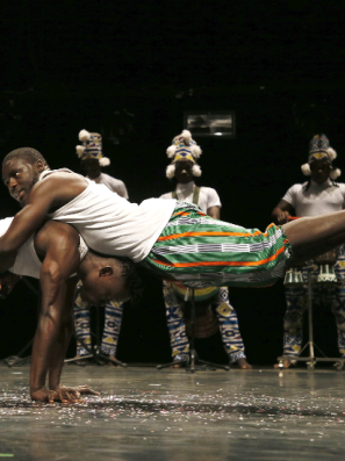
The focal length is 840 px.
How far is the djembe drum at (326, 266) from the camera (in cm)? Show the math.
Opposite edges: (333, 248), (333, 284)
Real span ≈ 25.9 cm
Apparent span = 284 - 248 = 36 px
Distance = focal length × real span / apparent span = 840 × 25.9 / 36 = 604.3 cm
